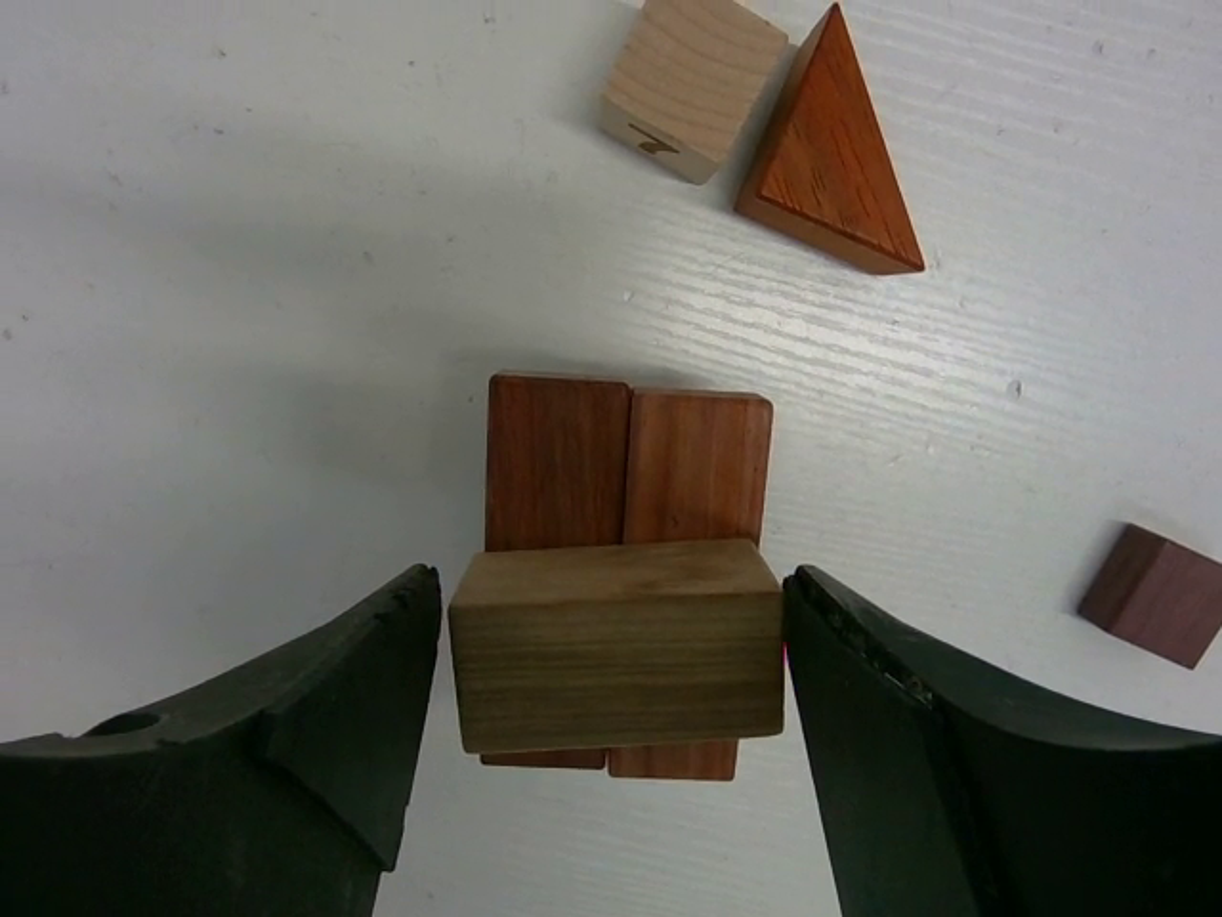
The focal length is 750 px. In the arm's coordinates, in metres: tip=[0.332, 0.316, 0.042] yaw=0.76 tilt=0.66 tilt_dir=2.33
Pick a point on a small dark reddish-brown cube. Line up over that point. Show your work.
Small dark reddish-brown cube: at (1156, 593)
Where the gripper would land: (610, 581)
Gap right in the image ≈ 0.147 m
Gap up in the image ≈ -0.022 m
Image right, in the arm's axes = (cos(yaw), sin(yaw)) = (cos(0.76), sin(0.76)) = (0.725, 0.689)
Image up, in the arm's axes = (-sin(yaw), cos(yaw)) = (-0.689, 0.725)
Move = gap right × image right + gap up × image up = 0.147 × (0.725, 0.689) + (-0.022) × (-0.689, 0.725) = (0.122, 0.085) m
Goal = tip + move = (0.332, 0.316) + (0.122, 0.085) = (0.454, 0.401) m
Length of the move = √(0.122² + 0.085²) = 0.149 m
Lined up already (within 0.02 m)? 0.149 ≥ 0.02, so no
